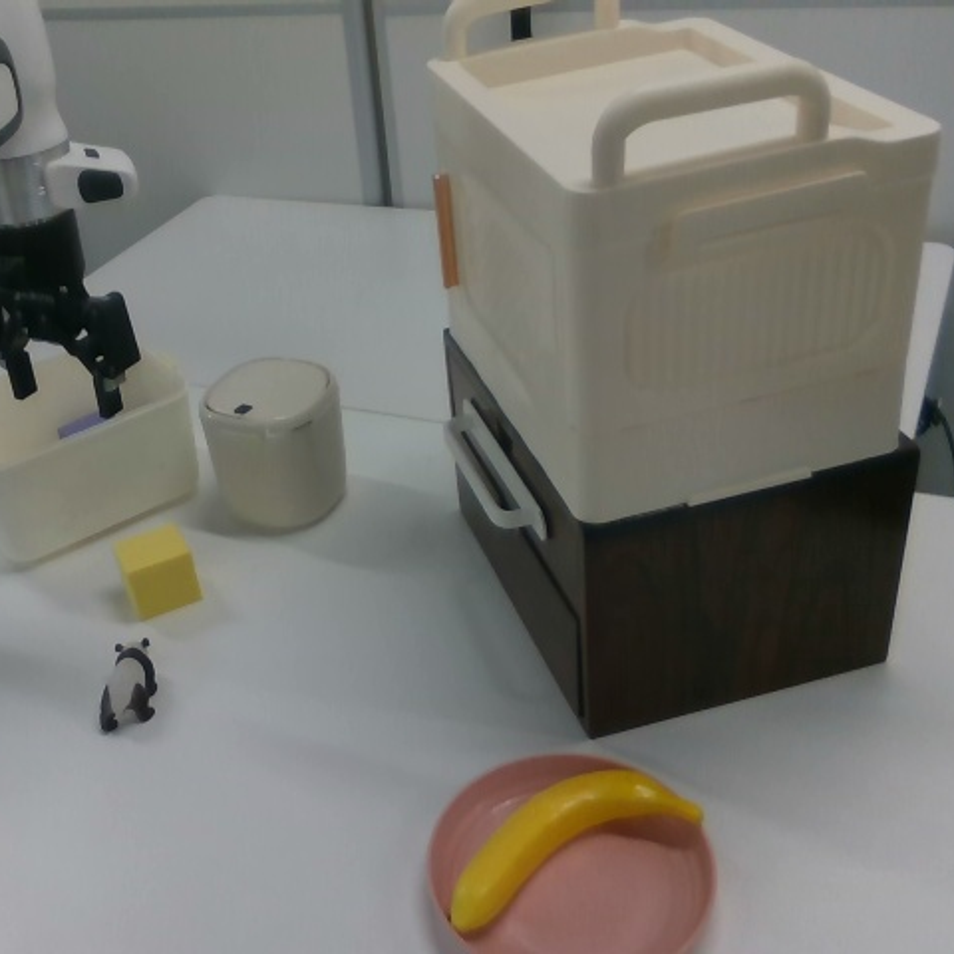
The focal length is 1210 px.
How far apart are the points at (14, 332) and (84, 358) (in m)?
0.07
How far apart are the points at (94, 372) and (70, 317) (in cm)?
4.7
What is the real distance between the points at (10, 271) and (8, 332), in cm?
7.8
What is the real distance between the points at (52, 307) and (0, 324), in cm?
9.1
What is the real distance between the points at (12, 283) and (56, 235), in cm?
4.9
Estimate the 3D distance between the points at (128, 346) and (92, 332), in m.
0.04
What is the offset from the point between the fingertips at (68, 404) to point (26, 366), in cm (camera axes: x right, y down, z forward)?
-3.8, -3.2, 1.2
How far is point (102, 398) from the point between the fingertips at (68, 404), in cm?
5.3
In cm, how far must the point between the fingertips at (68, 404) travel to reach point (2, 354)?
6.6
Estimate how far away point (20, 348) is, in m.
1.00
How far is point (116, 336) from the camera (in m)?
0.92
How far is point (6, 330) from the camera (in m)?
0.96
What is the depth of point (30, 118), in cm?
84.7
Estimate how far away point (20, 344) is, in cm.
100.0
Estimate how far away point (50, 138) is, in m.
0.86
